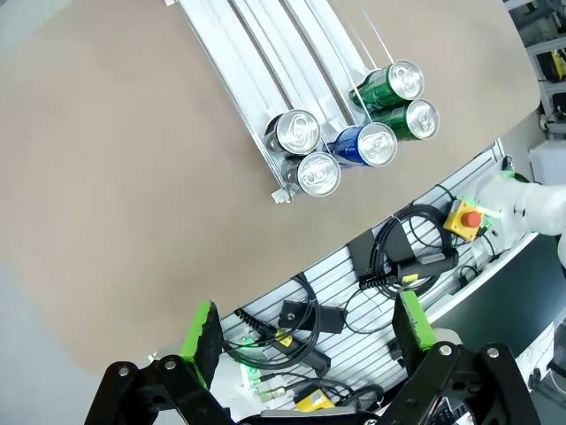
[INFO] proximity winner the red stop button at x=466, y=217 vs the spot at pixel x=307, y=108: The spot at pixel x=307, y=108
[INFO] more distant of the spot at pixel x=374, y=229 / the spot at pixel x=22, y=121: The spot at pixel x=374, y=229
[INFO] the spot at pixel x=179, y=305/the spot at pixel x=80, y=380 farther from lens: The spot at pixel x=80, y=380
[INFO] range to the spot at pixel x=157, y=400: 9 cm
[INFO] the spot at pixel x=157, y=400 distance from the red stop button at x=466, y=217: 69 cm
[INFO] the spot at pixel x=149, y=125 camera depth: 43 cm
